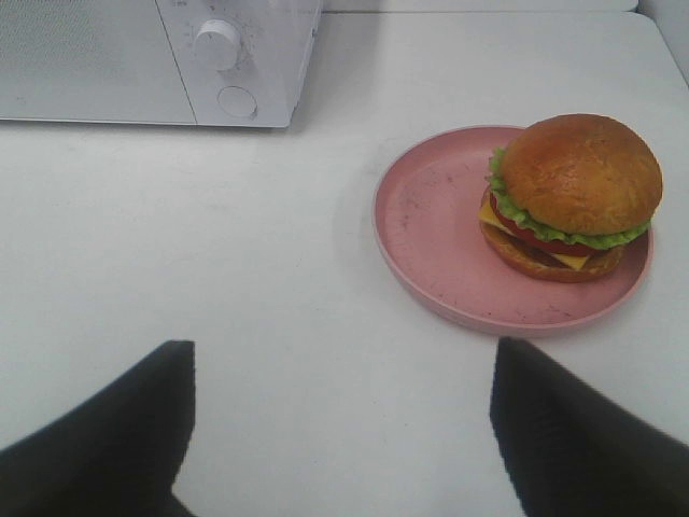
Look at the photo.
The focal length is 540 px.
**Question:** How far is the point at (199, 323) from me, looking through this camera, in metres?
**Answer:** 0.408 metres

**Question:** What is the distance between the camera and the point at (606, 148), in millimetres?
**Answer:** 353 millimetres

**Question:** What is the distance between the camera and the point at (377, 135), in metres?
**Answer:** 0.534 metres

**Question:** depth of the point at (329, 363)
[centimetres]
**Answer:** 38.0 centimetres

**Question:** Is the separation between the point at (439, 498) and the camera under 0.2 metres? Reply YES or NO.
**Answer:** NO

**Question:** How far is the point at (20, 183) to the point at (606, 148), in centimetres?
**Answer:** 50.7 centimetres

